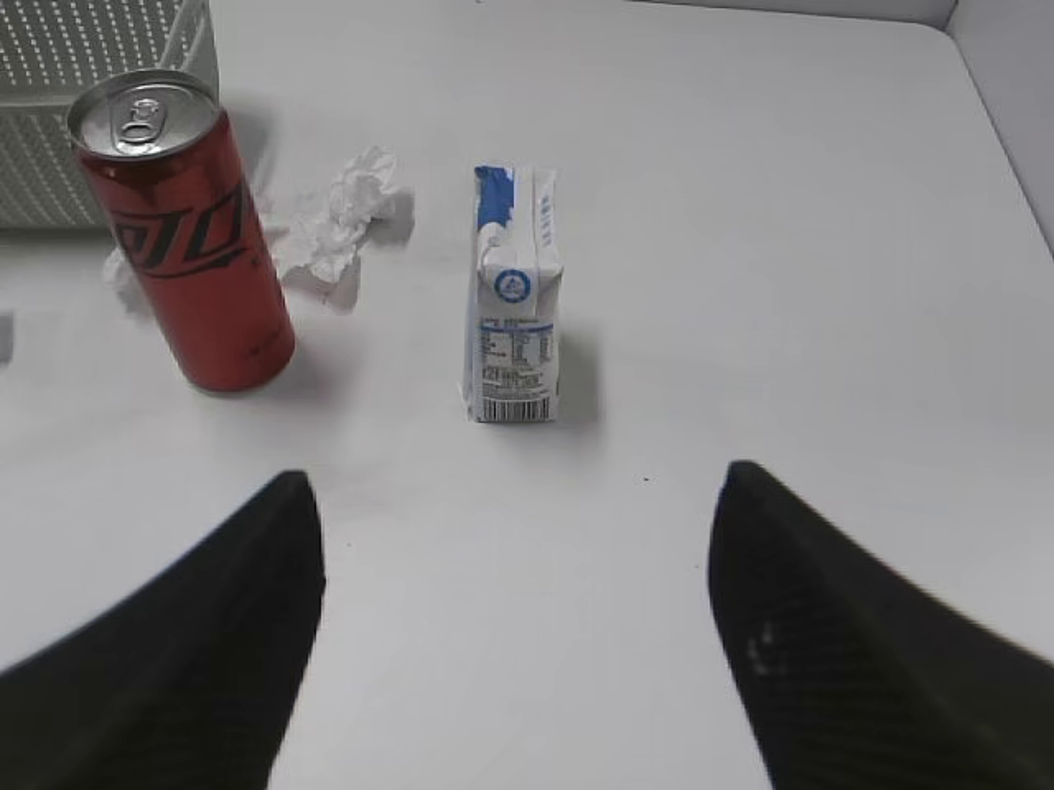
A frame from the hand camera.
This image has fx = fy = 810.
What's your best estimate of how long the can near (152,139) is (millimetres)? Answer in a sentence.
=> The real-world length of the can near (152,139) comes to approximately 145mm.
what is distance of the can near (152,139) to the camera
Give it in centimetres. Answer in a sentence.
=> The distance from the camera to the can near (152,139) is 28.8cm.
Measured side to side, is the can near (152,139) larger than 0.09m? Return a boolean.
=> false
